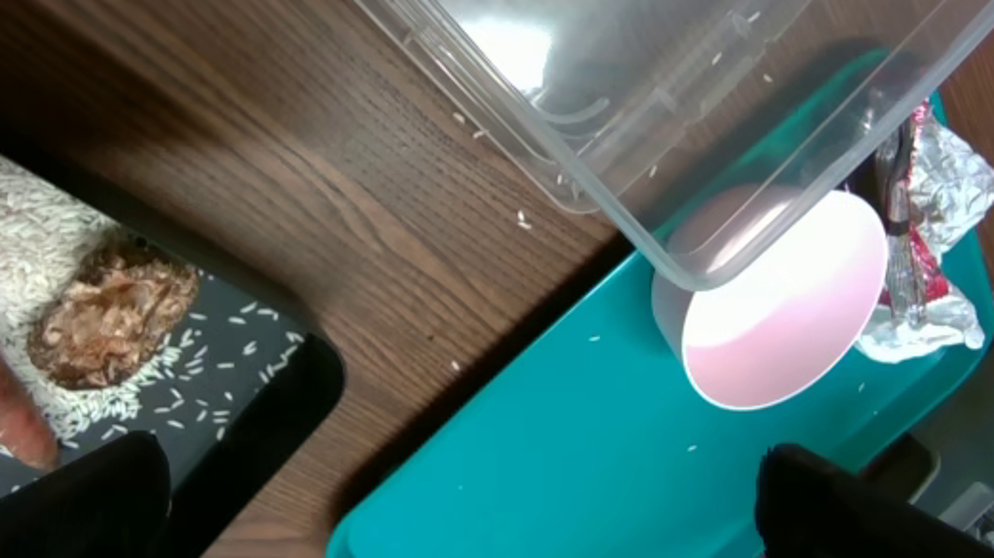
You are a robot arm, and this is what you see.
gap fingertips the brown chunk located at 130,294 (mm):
171
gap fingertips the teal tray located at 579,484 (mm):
310
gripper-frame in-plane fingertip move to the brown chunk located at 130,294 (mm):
118 left / 38 down
